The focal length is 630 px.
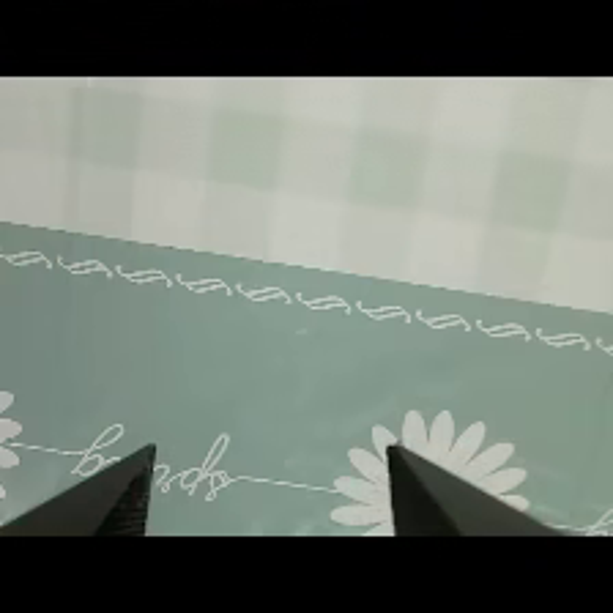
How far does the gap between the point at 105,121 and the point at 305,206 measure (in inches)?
5.00

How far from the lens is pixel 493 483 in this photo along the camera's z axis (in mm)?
400

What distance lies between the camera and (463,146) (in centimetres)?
36.7

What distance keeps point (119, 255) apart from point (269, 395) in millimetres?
127

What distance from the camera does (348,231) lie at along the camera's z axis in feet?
1.239

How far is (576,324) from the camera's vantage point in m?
0.385

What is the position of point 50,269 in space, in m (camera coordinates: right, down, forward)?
(-0.132, -0.043, 0.384)

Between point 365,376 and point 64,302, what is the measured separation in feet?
0.631

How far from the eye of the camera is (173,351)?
39.1 centimetres

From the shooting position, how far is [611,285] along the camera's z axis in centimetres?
38.1

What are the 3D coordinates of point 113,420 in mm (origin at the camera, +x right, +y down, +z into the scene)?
(-97, 51, 398)

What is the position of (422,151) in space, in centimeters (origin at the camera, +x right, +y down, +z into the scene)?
(9.2, -11.1, 36.8)

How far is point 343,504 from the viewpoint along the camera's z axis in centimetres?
40.4

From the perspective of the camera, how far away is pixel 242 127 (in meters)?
0.367

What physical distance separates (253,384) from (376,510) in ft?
0.375

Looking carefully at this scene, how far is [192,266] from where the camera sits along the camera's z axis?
38.3 centimetres

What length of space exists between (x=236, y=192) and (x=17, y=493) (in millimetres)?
238

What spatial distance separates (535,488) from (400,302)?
5.81 inches
